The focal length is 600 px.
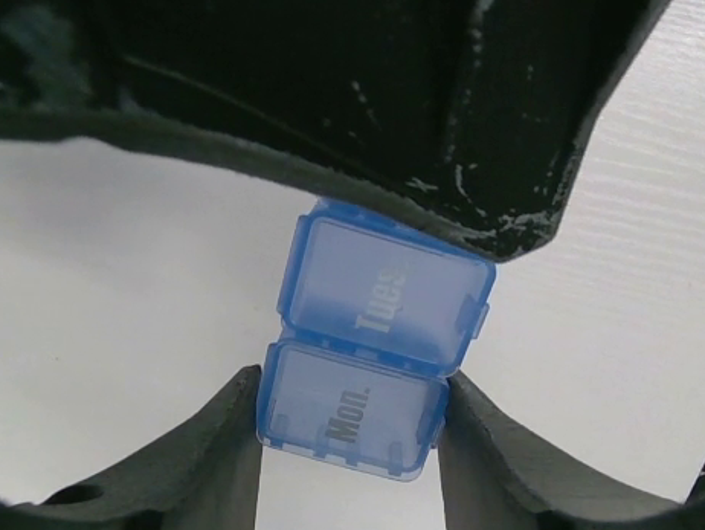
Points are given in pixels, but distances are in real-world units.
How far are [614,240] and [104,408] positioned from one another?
282 millimetres

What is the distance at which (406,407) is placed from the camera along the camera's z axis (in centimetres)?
12.4

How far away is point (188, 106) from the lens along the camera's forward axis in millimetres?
51

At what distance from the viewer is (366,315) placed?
11.7 centimetres

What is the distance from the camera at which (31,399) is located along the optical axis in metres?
0.344

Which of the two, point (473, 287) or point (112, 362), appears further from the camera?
point (112, 362)

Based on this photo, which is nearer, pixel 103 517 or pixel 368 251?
pixel 103 517

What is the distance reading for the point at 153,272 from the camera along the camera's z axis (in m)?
0.308

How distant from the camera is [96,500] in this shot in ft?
0.234

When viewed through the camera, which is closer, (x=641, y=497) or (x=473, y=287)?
(x=641, y=497)

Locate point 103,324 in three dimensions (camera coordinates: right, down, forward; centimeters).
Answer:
(-13.5, 3.2, 32.2)

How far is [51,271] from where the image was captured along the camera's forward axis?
320mm

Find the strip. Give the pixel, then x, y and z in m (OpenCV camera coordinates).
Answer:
[373,341], at (0.004, 0.015, 0.119)

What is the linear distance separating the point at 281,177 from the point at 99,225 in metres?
0.273

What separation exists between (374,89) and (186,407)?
292mm

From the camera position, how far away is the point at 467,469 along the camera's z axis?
0.100 metres

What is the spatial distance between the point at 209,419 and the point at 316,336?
0.027 meters

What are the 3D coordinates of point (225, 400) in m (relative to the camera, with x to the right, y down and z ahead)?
(-0.026, 0.027, 0.118)
